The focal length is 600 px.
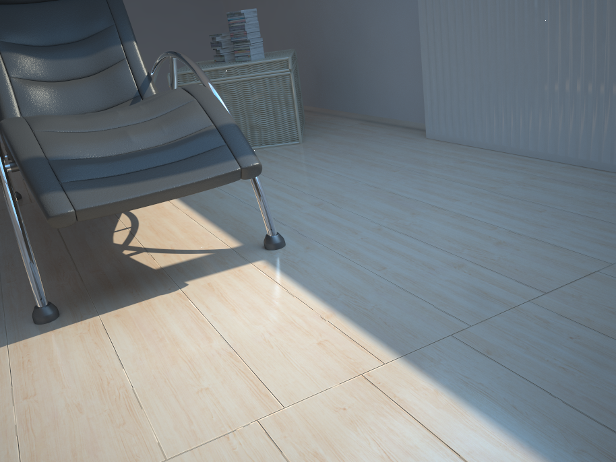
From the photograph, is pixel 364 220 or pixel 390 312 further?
pixel 364 220

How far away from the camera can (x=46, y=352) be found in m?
1.57

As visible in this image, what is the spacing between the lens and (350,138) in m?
3.56

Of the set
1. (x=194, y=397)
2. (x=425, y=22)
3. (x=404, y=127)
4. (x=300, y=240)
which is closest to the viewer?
(x=194, y=397)

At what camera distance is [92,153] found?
1.79 m

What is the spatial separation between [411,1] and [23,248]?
8.09 ft

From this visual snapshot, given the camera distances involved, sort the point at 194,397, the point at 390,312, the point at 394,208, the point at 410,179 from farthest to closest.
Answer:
the point at 410,179
the point at 394,208
the point at 390,312
the point at 194,397

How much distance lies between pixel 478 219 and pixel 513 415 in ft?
3.42

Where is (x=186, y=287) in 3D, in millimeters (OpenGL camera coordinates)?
(-377, -176, -1844)

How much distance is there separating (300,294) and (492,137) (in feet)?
5.23

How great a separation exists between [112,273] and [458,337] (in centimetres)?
121

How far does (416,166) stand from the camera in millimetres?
2803

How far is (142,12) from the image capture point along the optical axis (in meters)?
5.29

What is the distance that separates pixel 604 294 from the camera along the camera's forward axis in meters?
1.49

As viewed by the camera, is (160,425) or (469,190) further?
(469,190)

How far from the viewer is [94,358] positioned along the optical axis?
1.51 m

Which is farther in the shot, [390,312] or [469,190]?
[469,190]

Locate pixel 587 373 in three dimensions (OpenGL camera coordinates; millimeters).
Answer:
(558, -285, -1211)

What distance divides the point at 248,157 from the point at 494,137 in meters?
1.52

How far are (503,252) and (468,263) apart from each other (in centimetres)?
13

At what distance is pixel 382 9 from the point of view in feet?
11.6

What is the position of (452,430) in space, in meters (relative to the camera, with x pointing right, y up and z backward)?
(0.26, -0.36, -1.10)

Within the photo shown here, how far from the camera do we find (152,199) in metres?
1.66
